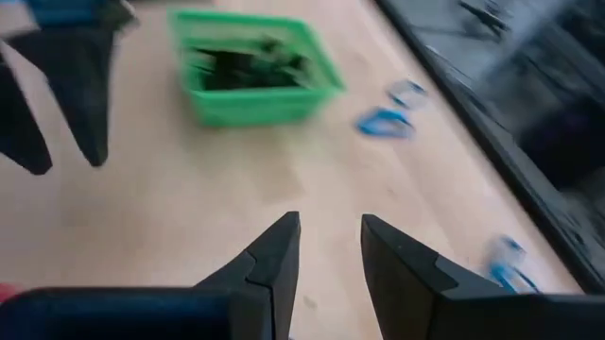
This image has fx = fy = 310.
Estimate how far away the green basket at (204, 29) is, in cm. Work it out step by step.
True size ≈ 15.2 cm
Opposite edges: (179, 68), (331, 63)
Size in pixels = √((331 − 179)² + (68 − 63)²) = 152 px
Distance = focal length × true size / size in pixels = 310 × 15.2 / 152 = 31.0 cm
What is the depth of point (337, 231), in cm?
28.7
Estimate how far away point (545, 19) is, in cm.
229.3
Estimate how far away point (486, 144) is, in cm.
43.7
